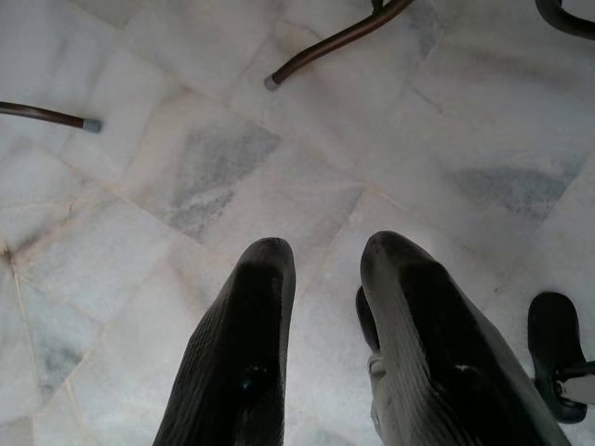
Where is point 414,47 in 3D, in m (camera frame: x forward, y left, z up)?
(0.703, -0.212, 0.332)

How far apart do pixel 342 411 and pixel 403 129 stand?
0.51m

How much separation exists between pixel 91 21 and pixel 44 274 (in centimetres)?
56.4

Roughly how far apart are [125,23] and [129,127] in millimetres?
255

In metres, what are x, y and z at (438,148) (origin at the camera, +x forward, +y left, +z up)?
(0.674, -0.246, 0.137)

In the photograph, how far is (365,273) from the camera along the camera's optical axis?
10.3 cm

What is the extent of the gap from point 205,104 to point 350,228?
378mm

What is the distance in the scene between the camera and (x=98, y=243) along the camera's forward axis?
74.1 centimetres

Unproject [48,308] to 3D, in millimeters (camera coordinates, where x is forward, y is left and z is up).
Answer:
(741, 503, -169)

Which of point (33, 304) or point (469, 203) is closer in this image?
point (469, 203)

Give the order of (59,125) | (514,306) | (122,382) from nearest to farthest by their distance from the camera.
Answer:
(514,306) < (122,382) < (59,125)

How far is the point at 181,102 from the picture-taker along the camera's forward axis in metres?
0.76

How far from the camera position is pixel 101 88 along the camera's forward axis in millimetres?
798

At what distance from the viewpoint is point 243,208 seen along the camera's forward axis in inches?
27.87

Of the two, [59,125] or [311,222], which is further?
[59,125]

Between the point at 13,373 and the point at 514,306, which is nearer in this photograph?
the point at 514,306

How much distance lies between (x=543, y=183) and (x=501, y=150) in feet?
0.29

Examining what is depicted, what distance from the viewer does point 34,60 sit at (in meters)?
0.84

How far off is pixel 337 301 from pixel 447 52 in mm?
503

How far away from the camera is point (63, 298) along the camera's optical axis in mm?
739

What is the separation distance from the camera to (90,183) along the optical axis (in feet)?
2.49

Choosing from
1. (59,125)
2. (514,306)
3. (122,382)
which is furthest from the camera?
(59,125)

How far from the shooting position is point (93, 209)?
750 mm
